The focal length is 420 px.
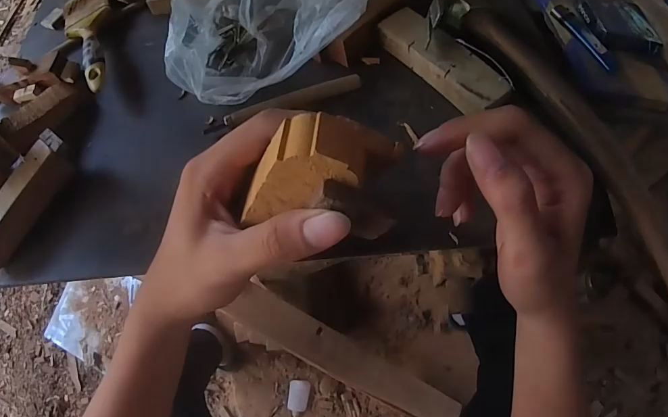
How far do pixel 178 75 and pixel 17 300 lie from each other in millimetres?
1367

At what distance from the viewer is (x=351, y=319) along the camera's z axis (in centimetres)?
98.8

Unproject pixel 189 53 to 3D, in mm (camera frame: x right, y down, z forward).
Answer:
(-109, -128, 304)

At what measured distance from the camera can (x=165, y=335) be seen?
227 mm

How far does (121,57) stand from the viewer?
0.36m

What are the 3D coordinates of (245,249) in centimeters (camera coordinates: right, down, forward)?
(-3.9, 1.8, 18.1)

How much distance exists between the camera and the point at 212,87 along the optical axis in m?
0.31

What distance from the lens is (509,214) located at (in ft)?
0.56

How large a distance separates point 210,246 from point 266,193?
0.136 feet

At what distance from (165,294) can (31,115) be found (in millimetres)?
247

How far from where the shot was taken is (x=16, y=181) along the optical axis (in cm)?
27.1

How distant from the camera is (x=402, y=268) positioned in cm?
104.3

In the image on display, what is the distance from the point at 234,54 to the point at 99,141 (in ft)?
0.46

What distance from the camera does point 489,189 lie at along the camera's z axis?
170mm

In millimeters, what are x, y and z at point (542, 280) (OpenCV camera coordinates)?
(105, 31, 188)

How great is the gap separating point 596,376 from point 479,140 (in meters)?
1.08

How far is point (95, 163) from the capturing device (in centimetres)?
31.2
